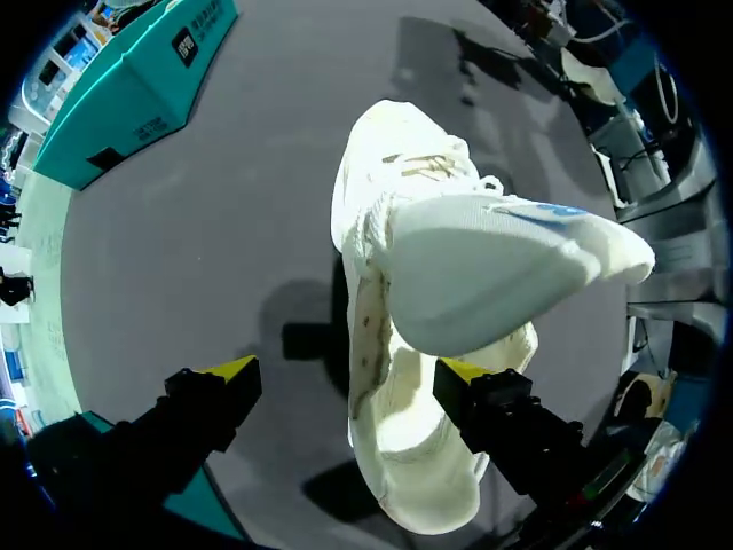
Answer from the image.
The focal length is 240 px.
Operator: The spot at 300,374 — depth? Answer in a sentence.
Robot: The estimated depth of the spot at 300,374 from the camera is 18.2 centimeters.
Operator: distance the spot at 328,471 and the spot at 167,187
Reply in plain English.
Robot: Straight-line distance, the spot at 328,471 to the spot at 167,187: 33.6 centimeters.
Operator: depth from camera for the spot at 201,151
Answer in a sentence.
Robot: Measured from the camera, the spot at 201,151 is 19.6 centimeters away.
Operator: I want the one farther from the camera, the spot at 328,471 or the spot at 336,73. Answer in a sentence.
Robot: Between the spot at 328,471 and the spot at 336,73, the object deeper in the scene is the spot at 336,73.
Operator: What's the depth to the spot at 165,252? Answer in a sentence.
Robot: The camera sees the spot at 165,252 at a depth of 18.6 centimeters.
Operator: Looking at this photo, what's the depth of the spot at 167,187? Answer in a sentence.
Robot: The spot at 167,187 lies at roughly 19.2 centimeters from the camera.
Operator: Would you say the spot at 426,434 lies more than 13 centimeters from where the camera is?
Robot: yes
